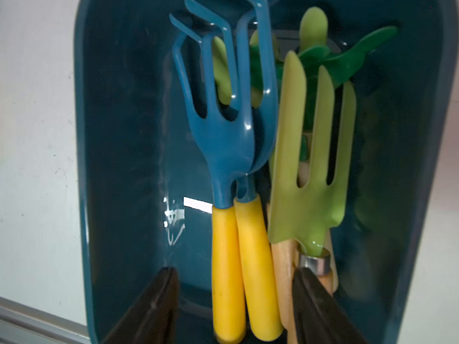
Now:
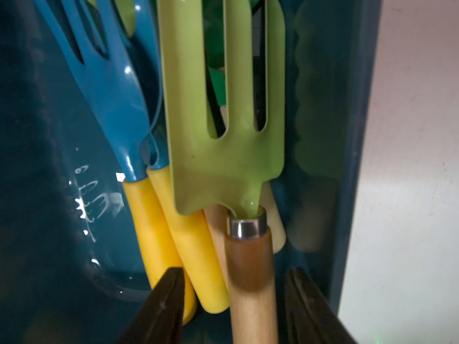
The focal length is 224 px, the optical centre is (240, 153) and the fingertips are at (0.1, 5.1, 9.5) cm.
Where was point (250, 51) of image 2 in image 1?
[330, 124]
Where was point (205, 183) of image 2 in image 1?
[286, 220]
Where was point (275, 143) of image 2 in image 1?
[338, 196]
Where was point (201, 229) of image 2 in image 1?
[267, 259]
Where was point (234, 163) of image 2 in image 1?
[308, 208]
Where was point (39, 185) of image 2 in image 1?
[146, 198]
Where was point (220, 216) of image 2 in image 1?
[289, 251]
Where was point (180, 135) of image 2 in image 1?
[278, 181]
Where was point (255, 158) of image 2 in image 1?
[323, 206]
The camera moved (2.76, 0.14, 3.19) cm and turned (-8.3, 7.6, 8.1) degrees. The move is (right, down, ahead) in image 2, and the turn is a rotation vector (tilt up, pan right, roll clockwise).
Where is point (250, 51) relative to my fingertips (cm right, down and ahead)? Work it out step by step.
Same point in image 1: (330, 124)
Lens distortion: small
Corrected for the turn = (330, 124) rotated by (8.3, -7.6, -8.1) degrees = (292, 82)
Shift in x = 292 − 250 = 42 px
Pixels from centre = 292 − 240 = 52 px
Depth = (focal length × move right − pixels from centre × move ahead) / shift = (224 × 2.76 − 52 × 3.19) / 42 = (618.24 − 165.88) / 42 = 452.36 / 42 = 10.8 cm
Right of the camera ≈ 0.5 cm
Down from the camera ≈ -4.6 cm
Offset = (right, down, depth) − fingertips = (0.5, -4.6, 10.8) − (0.1, 5.1, 9.5) = (0.4, -9.7, 1.3) cm
Between the fingers? no
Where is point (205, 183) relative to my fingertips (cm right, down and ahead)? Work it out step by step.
Same point in image 1: (286, 220)
Lens distortion: small
Corrected for the turn = (286, 220) rotated by (8.3, -7.6, -8.1) degrees = (261, 180)
Shift in x = 261 − 205 = 56 px
Pixels from centre = 261 − 240 = 21 px
Depth = (focal length × move right − pixels from centre × move ahead) / shift = (224 × 2.76 − 21 × 3.19) / 56 = (618.24 − 66.99) / 56 = 551.25 / 56 = 9.8 cm
Right of the camera = (x − centre x) × depth / focal length = (205 − 240) × 9.8 / 224 = -1.5 cm
Down from the camera = (y − centre y) × depth / focal length = (183 − 153) × 9.8 / 224 = 1.3 cm
Offset = (right, down, depth) − fingertips = (-1.5, 1.3, 9.8) − (0.1, 5.1, 9.5) = (-1.6, -3.8, 0.3) cm
Between the fingers? no
